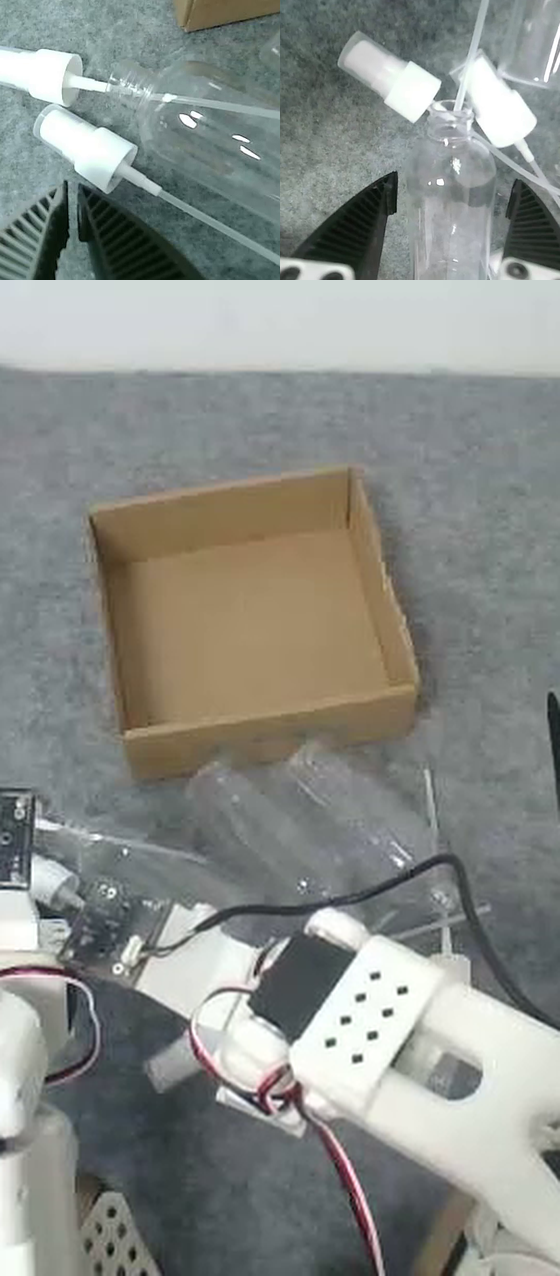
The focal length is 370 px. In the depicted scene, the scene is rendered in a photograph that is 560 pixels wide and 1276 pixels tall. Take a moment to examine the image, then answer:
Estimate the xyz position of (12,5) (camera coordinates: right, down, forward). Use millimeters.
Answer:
(-67, -71, 192)

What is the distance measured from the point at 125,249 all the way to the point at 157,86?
3.52 inches

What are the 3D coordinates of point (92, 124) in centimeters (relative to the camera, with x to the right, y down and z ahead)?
(-2.3, -0.7, 17.5)

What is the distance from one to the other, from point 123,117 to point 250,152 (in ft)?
0.19

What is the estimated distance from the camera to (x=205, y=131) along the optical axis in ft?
0.53

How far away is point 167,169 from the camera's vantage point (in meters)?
0.17

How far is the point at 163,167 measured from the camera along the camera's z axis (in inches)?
6.58

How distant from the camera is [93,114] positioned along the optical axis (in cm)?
17.7

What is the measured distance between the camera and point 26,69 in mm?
169

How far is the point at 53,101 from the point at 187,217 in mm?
80

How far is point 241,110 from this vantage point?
0.16 meters

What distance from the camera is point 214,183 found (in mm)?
162

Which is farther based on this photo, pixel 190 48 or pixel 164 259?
pixel 190 48

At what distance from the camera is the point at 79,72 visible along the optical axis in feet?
0.57

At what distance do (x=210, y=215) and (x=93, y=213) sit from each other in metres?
0.06

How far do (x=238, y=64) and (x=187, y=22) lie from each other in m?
0.03

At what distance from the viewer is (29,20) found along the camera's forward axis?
0.19 metres

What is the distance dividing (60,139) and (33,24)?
6.8 cm

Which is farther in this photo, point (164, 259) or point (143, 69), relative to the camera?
point (143, 69)

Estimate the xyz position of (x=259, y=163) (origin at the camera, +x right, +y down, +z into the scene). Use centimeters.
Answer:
(4.9, 1.0, 15.7)

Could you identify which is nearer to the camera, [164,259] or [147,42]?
[164,259]
